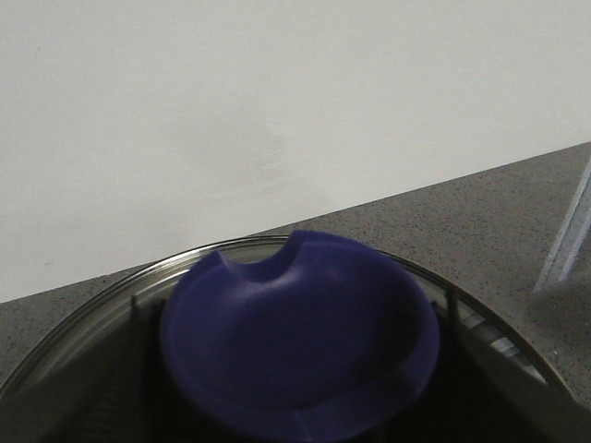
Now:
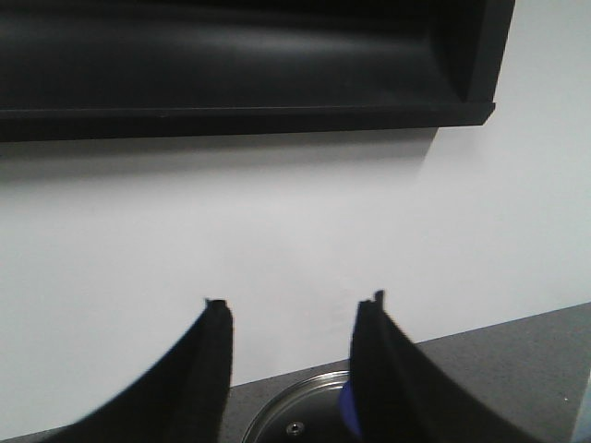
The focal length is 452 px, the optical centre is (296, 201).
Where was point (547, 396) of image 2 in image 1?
[527, 254]
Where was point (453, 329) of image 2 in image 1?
[414, 185]
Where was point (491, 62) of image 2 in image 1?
out of view
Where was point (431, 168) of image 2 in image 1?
out of view
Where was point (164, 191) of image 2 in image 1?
out of view
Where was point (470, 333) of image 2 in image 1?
[434, 187]
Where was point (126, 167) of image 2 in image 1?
out of view
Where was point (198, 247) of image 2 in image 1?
[29, 68]
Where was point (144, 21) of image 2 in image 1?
out of view
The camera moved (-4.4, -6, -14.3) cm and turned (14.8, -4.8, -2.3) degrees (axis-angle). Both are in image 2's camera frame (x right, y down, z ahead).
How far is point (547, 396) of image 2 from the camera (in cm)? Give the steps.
Match in image 1: (527, 254)
Lens distortion: small
Corrected for the turn = (527, 254) rotated by (-14.8, 4.8, 2.3) degrees = (591, 397)
Shift in x = 591 - 547 = 44 px
Pixels from centre = 591 - 296 = 295 px
Depth = (focal length * move right - pixels from centre * move ahead) / shift = (452 * (-4.4) - 295 * (-14.3)) / 44 = (-1988.8 - (-4218.5)) / 44 = 2229.7 / 44 = 50.7 cm
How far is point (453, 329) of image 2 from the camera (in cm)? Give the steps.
Match in image 1: (414, 185)
Lens distortion: small
Corrected for the turn = (414, 185) rotated by (-14.8, 4.8, 2.3) degrees = (458, 311)
Shift in y = 311 - 329 = -18 px
Pixels from centre = 311 - 201 = 110 px
Depth = (focal length * move down - pixels from centre * move ahead) / shift = (452 * (-6) - 110 * (-14.3)) / (-18) = (-2712 - (-1573)) / (-18) = -1139 / (-18) = 63.3 cm
